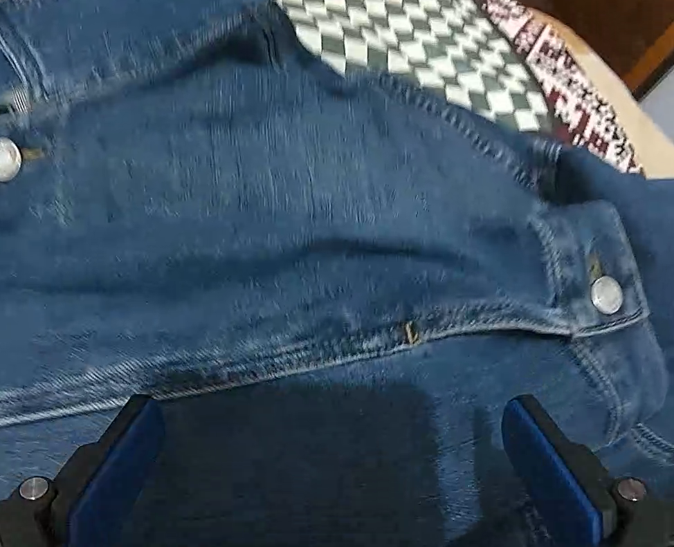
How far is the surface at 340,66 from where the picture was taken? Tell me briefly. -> The distance between the lens and the surface at 340,66 is 21.3 cm.
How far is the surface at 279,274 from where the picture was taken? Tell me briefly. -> The distance between the lens and the surface at 279,274 is 14.8 cm.
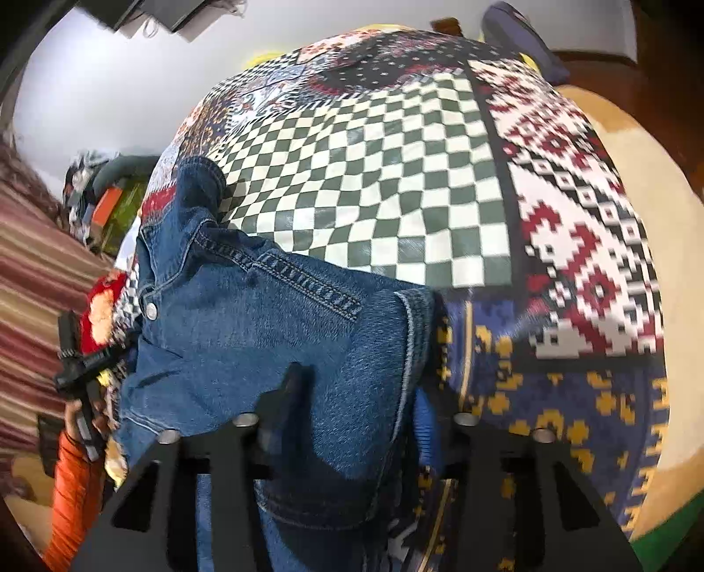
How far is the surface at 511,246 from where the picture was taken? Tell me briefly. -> The distance between the lens and the surface at 511,246 is 10.7 cm.
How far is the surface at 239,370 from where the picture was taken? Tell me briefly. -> The distance between the lens and the surface at 239,370 is 14.9 cm.
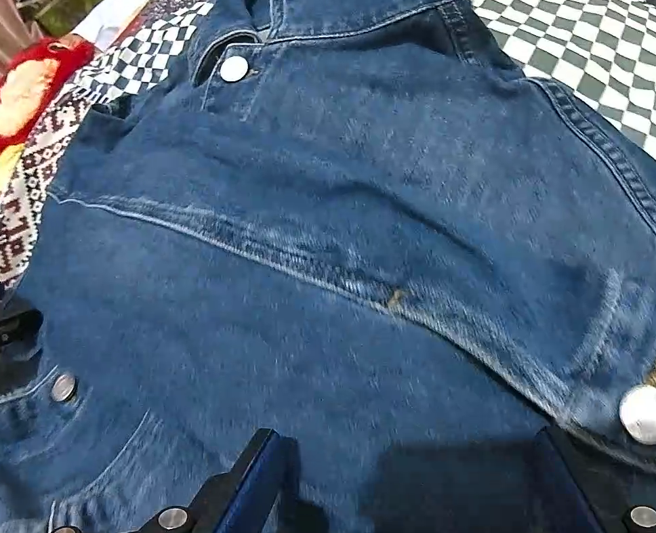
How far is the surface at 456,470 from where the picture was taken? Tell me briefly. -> The distance between the lens and the surface at 456,470 is 10.8 cm.
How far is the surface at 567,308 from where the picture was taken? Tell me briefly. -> The distance between the lens and the surface at 567,308 is 11.3 cm.
